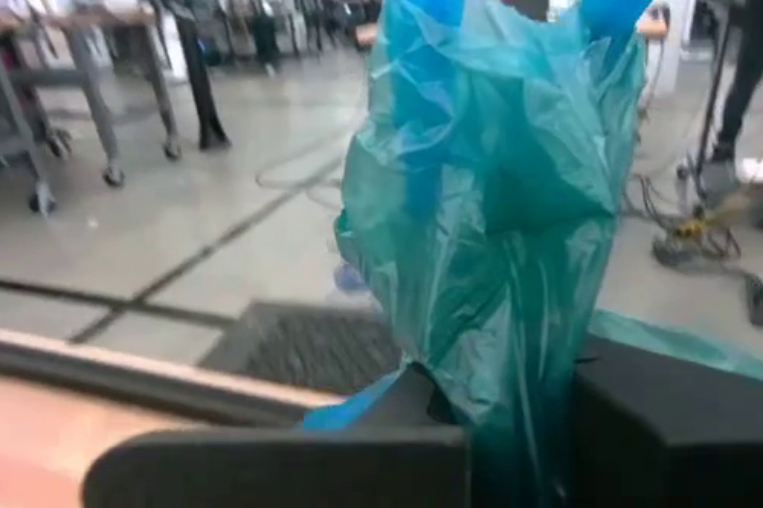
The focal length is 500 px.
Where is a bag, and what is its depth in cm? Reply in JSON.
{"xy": [492, 148], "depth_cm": 7.4}
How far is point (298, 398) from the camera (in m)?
0.332
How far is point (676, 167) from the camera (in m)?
2.854
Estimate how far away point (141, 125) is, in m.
4.239
